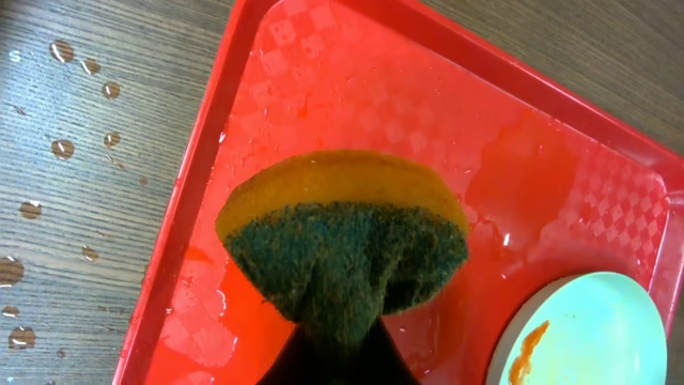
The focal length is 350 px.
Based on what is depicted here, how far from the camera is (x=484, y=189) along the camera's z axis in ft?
0.785

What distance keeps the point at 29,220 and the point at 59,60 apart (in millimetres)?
74

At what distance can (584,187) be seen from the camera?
27.3cm

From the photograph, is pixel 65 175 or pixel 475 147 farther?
pixel 475 147

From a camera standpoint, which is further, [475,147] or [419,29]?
[475,147]

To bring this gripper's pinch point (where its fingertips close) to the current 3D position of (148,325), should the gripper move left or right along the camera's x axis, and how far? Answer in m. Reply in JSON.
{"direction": "left", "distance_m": 0.092}

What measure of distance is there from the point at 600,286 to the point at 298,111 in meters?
0.266

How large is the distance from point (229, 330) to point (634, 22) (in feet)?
1.266

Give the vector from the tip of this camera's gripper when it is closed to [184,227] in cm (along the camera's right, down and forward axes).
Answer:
(-7.7, -1.7, 7.5)

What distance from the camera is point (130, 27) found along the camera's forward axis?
0.540ft

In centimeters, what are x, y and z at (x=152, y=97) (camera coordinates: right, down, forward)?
(-9.4, -4.7, 16.9)

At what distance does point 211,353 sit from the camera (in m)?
0.183

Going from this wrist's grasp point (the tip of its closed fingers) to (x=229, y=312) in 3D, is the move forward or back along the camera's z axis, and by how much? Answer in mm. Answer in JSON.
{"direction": "forward", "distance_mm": 90}

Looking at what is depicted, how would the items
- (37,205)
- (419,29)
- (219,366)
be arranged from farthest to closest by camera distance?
(419,29), (219,366), (37,205)

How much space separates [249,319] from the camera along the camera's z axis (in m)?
0.189

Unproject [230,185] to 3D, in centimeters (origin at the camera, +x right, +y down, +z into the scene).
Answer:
(-5.9, -0.4, 18.2)

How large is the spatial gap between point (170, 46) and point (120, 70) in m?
0.026

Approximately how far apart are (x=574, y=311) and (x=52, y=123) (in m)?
0.360

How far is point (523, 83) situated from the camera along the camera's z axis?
23.4cm

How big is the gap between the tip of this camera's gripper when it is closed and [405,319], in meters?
0.143

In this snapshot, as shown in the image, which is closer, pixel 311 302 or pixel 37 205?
pixel 311 302

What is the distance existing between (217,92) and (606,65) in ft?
0.987

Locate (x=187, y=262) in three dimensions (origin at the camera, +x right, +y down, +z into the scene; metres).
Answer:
(-0.080, 0.035, 0.177)

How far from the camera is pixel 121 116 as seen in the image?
16.5 cm

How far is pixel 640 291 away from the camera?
0.899 ft

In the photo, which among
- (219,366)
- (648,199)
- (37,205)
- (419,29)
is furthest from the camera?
(648,199)

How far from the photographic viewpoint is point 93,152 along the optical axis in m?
0.162
